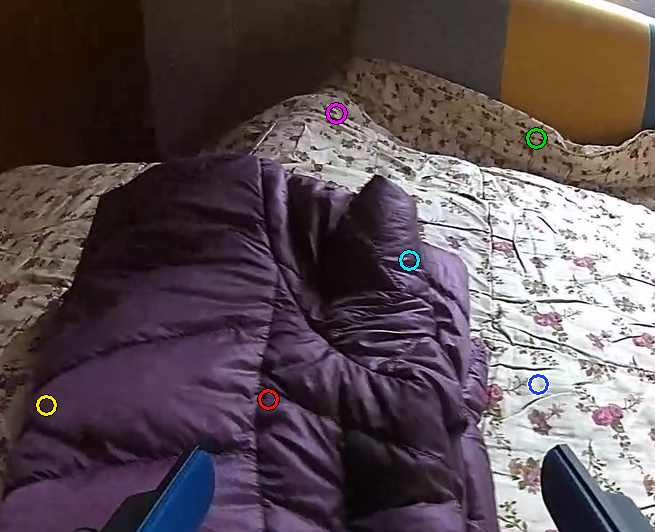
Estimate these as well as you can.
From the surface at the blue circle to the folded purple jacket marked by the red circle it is 23.3cm.
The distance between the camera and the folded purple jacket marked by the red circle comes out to 14.6cm.
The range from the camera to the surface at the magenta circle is 87.8cm.
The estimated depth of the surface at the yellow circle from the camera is 14.9cm.
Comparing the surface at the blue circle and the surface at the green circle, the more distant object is the surface at the green circle.
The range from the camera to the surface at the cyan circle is 19.7cm.
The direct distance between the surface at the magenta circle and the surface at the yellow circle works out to 82.6cm.
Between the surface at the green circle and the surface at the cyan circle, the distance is 89.9cm.
